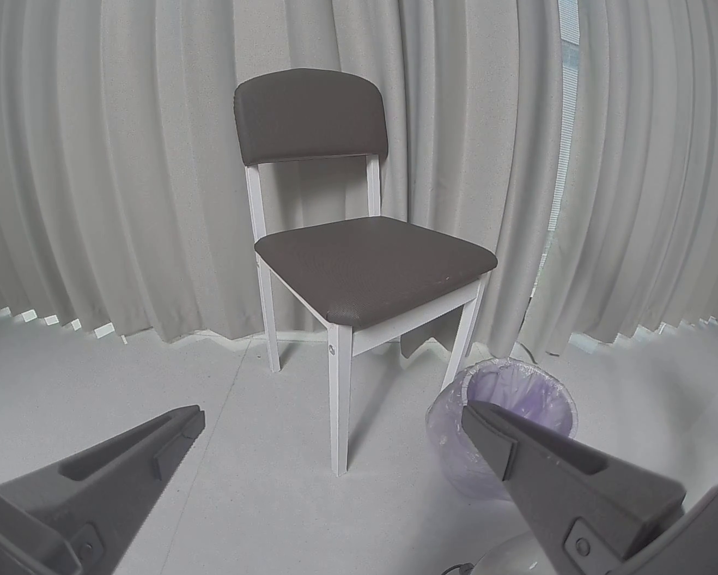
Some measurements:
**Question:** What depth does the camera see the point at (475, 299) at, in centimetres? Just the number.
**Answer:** 57.1

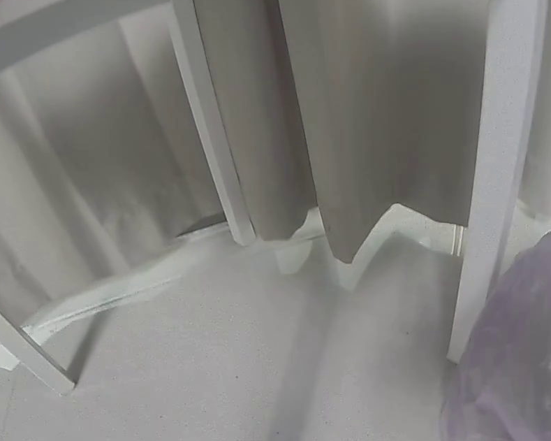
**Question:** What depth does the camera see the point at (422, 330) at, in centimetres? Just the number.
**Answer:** 36.0

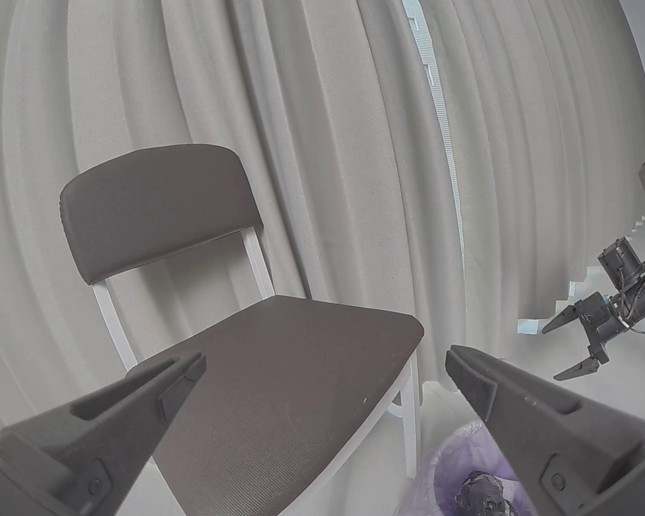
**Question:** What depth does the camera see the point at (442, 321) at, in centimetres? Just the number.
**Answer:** 67.0

